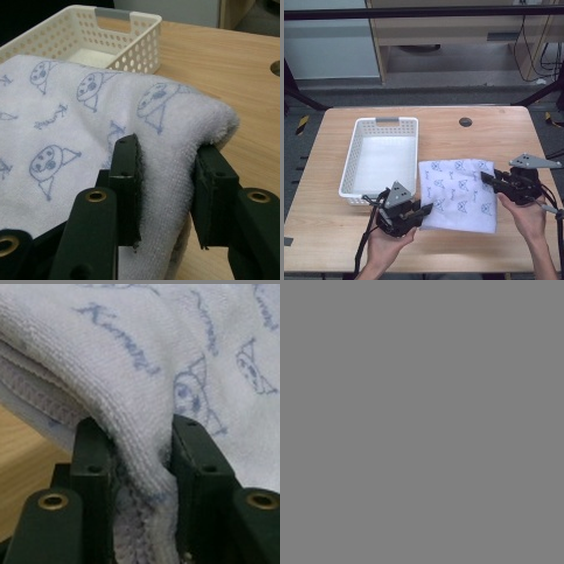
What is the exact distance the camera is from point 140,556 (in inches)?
3.51

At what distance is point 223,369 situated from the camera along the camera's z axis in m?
0.138

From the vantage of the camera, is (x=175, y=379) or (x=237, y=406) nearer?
(x=175, y=379)

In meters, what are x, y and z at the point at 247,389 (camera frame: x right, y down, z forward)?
(0.041, -0.013, 0.145)

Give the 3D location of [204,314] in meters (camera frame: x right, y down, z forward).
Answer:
(0.023, -0.041, 0.138)

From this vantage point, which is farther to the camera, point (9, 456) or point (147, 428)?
point (9, 456)

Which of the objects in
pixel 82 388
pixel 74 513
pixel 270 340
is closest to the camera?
pixel 74 513

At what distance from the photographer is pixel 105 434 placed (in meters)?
0.090

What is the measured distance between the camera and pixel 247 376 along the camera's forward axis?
0.149 metres

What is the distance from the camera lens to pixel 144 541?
0.293 feet

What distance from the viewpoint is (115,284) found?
11.3 cm

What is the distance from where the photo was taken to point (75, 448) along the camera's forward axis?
0.083m

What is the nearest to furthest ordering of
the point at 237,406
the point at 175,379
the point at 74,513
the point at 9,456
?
1. the point at 74,513
2. the point at 175,379
3. the point at 237,406
4. the point at 9,456

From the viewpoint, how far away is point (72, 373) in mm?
85

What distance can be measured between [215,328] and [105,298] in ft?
0.179

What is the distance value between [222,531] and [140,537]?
0.021 meters

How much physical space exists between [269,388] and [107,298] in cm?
8.5

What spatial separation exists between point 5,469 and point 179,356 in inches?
6.61

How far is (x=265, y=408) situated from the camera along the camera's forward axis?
15.0cm

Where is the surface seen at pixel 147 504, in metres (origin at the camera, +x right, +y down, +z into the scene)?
(0.002, 0.020, 0.088)

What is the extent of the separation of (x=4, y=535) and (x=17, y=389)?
140 millimetres

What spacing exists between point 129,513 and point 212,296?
9.8 cm
